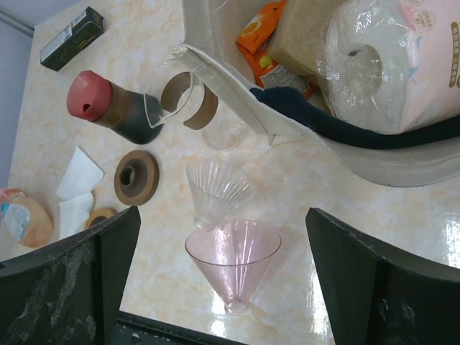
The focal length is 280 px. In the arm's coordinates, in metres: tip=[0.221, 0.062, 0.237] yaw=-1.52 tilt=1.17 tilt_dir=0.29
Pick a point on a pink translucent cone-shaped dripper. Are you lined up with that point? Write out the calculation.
Pink translucent cone-shaped dripper: at (232, 254)
Where the gripper would land if lowered vertically: (316, 229)
Offset right in the picture ≈ -0.117 m
Offset up in the picture ≈ -0.032 m
Picture right, in the arm's axes = (cos(yaw), sin(yaw)) = (cos(-1.52), sin(-1.52)) = (0.051, -0.999)
Picture up, in the arm's axes = (-sin(yaw), cos(yaw)) = (0.999, 0.051)
Move = offset right * picture right + offset up * picture up = -0.117 * (0.051, -0.999) + (-0.032) * (0.999, 0.051) = (-0.038, 0.115) m
Goal = tip + move = (0.221, 0.062) + (-0.038, 0.115) = (0.183, 0.177) m
Length of the move = sqrt((-0.038)^2 + 0.115^2) = 0.121 m
Lined up (within 0.02 m)? 0.121 >= 0.02, so no
